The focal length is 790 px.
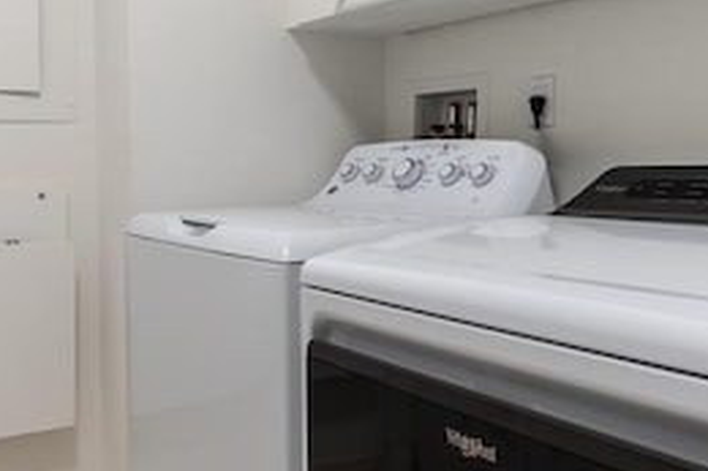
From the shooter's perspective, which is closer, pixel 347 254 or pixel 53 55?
pixel 347 254

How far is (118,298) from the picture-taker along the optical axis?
1862 mm

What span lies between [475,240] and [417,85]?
0.96 m

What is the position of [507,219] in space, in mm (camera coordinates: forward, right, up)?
(1403, 253, 32)

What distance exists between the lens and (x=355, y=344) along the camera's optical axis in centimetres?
110

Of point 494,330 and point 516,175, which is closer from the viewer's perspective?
point 494,330

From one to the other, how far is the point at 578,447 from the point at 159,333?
96cm

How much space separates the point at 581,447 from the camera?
0.79 meters

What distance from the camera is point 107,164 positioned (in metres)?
1.88

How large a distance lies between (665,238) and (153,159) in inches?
42.6

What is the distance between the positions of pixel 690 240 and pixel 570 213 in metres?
0.37

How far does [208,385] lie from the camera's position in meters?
1.39

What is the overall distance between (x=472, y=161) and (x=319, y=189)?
53 centimetres

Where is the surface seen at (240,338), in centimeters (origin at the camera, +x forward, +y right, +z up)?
(130, -19, -17)

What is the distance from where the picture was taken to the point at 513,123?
179cm

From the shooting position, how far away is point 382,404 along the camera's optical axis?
1028 millimetres

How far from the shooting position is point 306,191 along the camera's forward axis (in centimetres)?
201

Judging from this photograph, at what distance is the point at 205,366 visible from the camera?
1.39 m

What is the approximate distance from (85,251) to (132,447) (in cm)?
53

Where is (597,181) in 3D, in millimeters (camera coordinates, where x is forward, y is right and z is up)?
(1518, 433, 104)

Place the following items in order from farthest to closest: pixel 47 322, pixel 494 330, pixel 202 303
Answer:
pixel 47 322, pixel 202 303, pixel 494 330

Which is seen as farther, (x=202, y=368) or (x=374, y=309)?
(x=202, y=368)

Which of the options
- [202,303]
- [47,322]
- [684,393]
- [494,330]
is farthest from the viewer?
[47,322]
